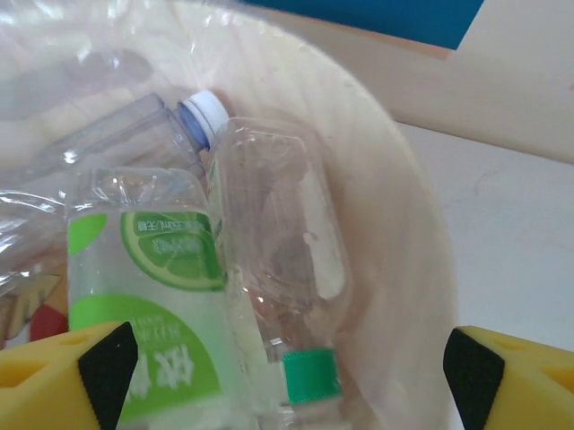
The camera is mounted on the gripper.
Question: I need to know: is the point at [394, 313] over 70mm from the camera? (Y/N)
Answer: Y

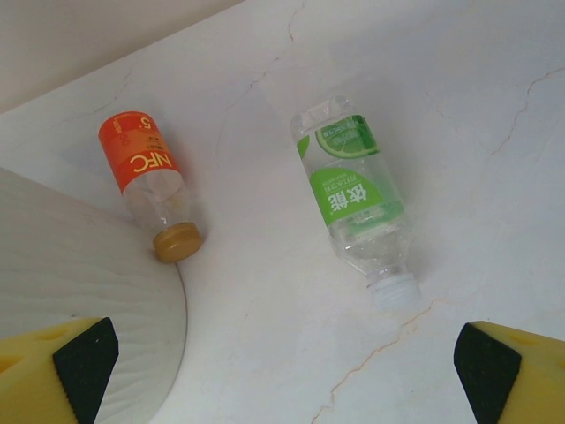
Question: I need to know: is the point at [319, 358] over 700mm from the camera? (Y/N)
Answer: N

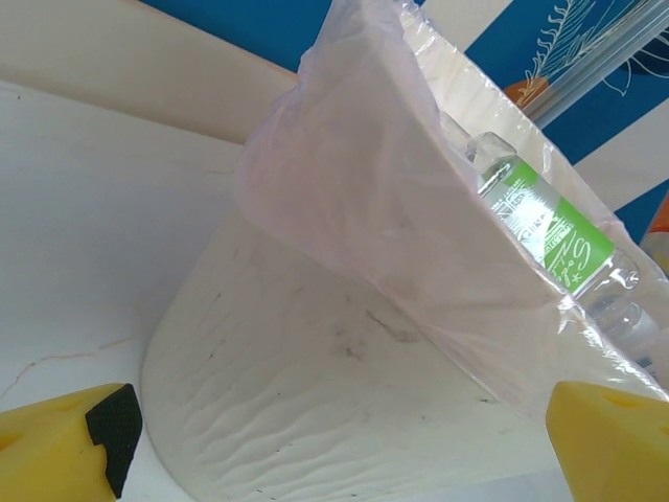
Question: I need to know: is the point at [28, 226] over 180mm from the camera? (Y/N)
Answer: Y

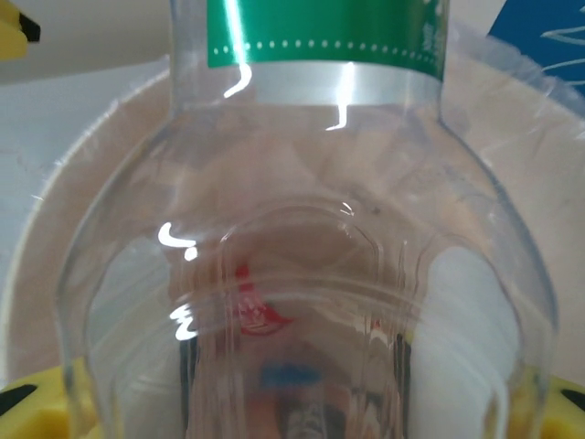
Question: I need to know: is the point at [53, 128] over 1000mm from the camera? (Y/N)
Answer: N

